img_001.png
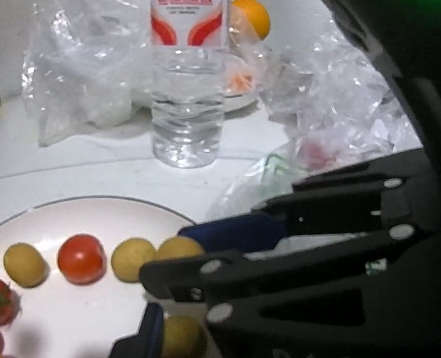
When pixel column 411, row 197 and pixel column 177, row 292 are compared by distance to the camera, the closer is pixel column 411, row 197.
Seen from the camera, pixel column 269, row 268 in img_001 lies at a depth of 8.4 cm.
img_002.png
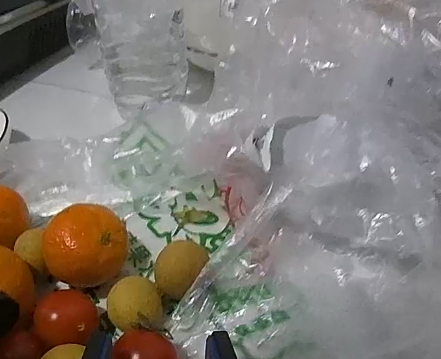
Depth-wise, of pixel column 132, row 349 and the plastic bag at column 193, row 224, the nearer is pixel column 132, row 349.
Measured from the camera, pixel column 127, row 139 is 22.9 cm away.
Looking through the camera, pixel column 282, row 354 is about 13.5 cm away.
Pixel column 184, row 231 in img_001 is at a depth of 15.2 cm.
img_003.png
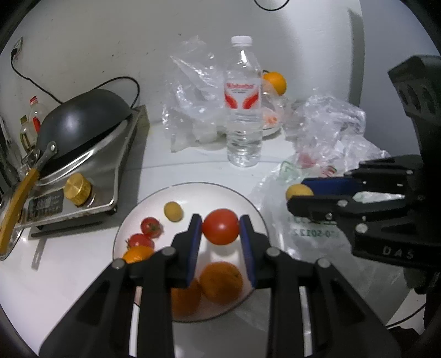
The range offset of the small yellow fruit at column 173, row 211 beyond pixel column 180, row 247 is 12.0 cm.
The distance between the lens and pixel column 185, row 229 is 20.6 cm.
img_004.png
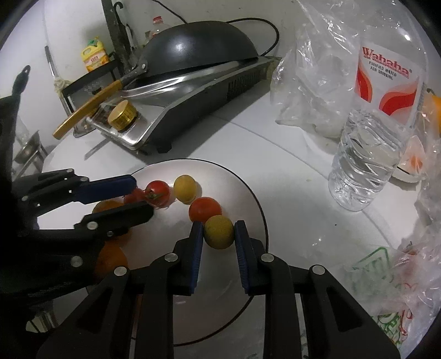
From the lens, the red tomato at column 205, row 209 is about 13.7 cm away.
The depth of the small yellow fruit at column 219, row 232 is 11.2 cm.
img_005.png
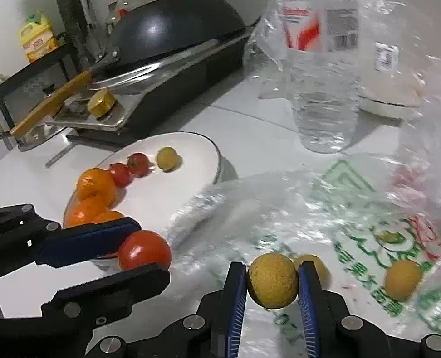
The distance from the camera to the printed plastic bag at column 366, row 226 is 19.0 cm.
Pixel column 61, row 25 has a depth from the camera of 89.7 cm.
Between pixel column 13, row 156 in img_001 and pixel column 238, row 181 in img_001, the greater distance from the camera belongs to pixel column 13, row 156 in img_001.
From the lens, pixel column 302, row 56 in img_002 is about 16.6 cm away.
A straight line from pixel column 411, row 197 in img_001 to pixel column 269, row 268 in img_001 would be 5.2 cm long.
